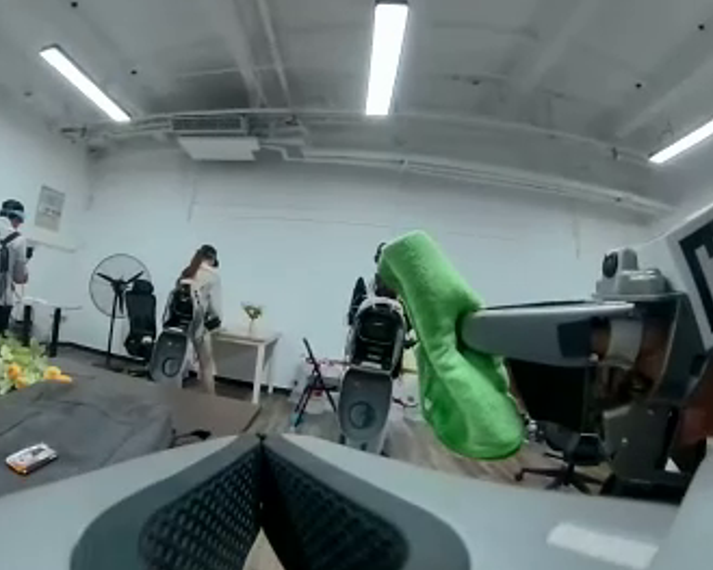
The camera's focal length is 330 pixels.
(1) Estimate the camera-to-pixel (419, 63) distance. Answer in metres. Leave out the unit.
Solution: 2.98
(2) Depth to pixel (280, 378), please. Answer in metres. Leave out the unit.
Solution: 3.61
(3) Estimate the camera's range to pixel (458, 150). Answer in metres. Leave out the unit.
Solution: 3.90
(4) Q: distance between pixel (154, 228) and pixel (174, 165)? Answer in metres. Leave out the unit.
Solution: 0.93
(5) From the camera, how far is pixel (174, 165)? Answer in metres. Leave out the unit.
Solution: 3.78
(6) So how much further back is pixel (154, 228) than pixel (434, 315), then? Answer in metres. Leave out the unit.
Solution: 3.45
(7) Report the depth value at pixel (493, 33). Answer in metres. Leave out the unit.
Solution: 2.55
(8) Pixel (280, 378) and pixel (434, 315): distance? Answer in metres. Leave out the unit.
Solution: 3.68
